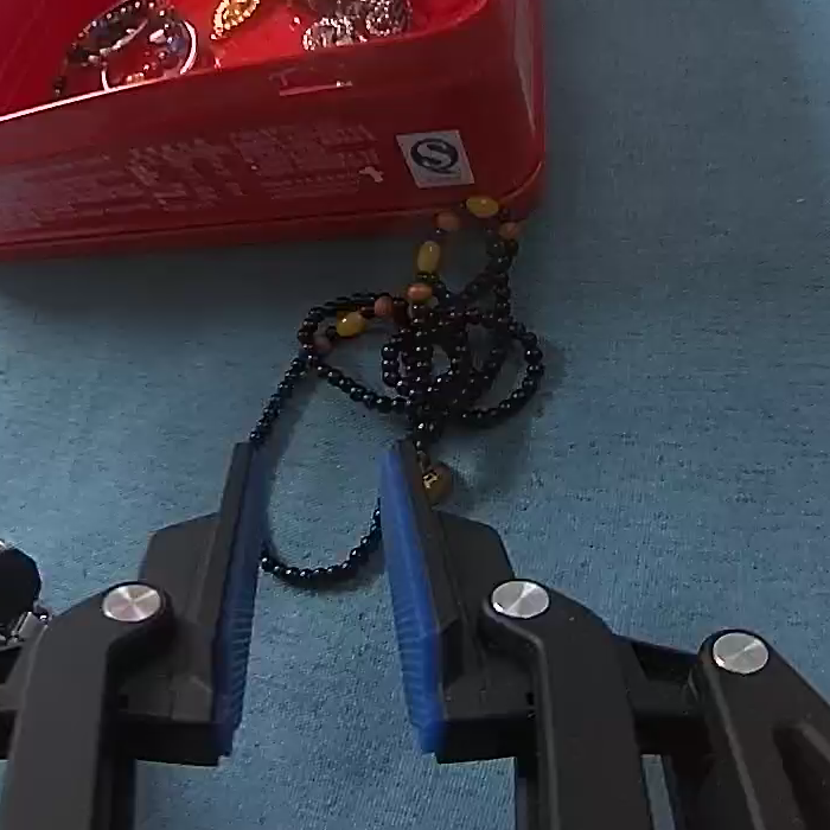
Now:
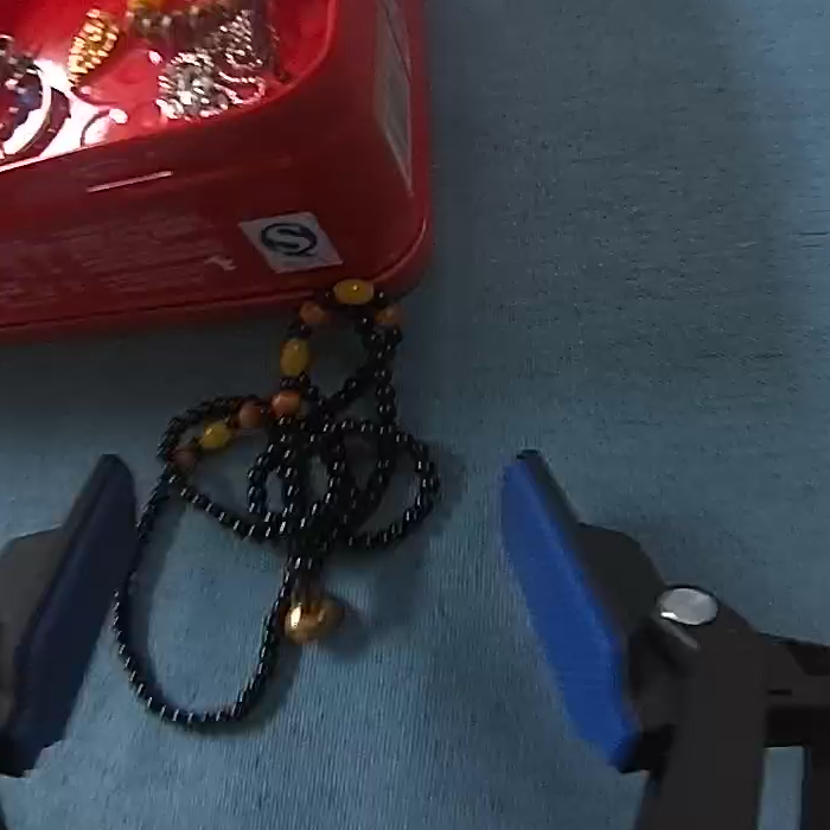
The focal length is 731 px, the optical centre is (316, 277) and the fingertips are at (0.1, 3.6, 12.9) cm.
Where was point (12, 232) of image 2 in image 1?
[192, 132]
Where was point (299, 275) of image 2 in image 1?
[436, 191]
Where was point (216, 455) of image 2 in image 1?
[349, 341]
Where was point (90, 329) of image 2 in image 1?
[237, 236]
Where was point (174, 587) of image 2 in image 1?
[300, 457]
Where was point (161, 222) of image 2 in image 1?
[331, 130]
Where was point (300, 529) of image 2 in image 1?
[423, 400]
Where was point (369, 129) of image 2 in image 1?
[510, 69]
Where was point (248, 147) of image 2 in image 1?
[413, 69]
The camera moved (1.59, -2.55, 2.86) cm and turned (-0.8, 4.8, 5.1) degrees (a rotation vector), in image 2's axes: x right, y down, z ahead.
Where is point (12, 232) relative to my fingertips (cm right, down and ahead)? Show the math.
Match in image 1: (192, 132)
Lens distortion: too large to triangulate
Depth ≈ 14.2 cm
Right of the camera ≈ -6.3 cm
Down from the camera ≈ -0.9 cm
Offset = (right, down, depth) − fingertips = (-6.3, -0.9, 14.2) − (0.1, 3.6, 12.9) = (-6.4, -4.5, 1.3) cm
Would closing now pinch that exact spot? no
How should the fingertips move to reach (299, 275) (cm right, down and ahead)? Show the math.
Match in image 1: (436, 191)
Lens distortion: small
Without the rotation = (436, 191) rotated by (0.8, -4.8, -5.1) degrees = (366, 174)
Parallax in y = 174 − 275 = -101 px
Pixels from centre = 174 − 277 = -103 px
Depth = (focal length × move down − pixels from centre × move ahead) ÷ parallax = (731 × (-2.55) − (-103) × 2.86) ÷ (-101) = (-1864.05 − (-294.58)) ÷ (-101) = -1569.47 ÷ (-101) = 15.5 cm
Right of the camera = (x − centre x) × depth ÷ focal length = (299 − 316) × 15.5 ÷ 731 = -0.4 cm
Down from the camera = (y − centre y) × depth ÷ focal length = (275 − 277) × 15.5 ÷ 731 = 0.0 cm
Offset = (right, down, depth) − fingertips = (-0.4, 0.0, 15.5) − (0.1, 3.6, 12.9) = (-0.5, -3.6, 2.6) cm
Would closing now pinch that exact spot? no
